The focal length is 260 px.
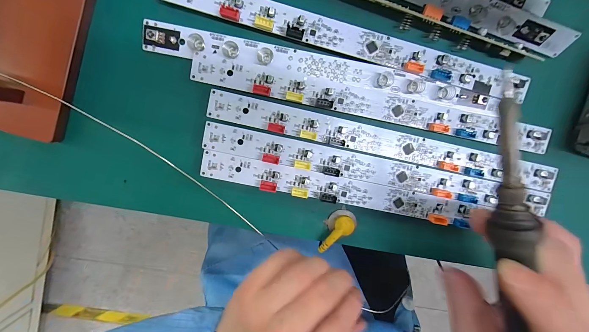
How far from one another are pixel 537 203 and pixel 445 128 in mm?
105

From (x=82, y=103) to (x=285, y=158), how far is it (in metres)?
0.163

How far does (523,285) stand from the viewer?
12.1cm

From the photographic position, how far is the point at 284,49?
0.197m

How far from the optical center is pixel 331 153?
0.206m

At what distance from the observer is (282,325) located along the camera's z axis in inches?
6.46

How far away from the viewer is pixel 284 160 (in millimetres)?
204

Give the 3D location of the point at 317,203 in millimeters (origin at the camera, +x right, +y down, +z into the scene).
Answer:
(19, 32, 223)

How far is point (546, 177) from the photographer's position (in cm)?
21.8

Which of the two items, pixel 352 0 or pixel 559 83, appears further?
pixel 559 83

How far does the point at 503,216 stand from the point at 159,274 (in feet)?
3.584

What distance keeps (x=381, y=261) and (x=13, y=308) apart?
1.042 meters

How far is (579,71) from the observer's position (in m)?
0.224

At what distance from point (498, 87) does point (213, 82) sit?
8.86 inches

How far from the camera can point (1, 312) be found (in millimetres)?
704

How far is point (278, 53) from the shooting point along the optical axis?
196 mm

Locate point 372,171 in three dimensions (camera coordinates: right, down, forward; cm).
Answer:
(6.4, 0.4, 21.0)

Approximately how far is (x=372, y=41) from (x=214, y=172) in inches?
6.17

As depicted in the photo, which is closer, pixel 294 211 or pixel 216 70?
pixel 216 70

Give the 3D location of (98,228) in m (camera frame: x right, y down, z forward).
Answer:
(-0.705, 0.226, 0.932)

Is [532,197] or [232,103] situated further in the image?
[532,197]
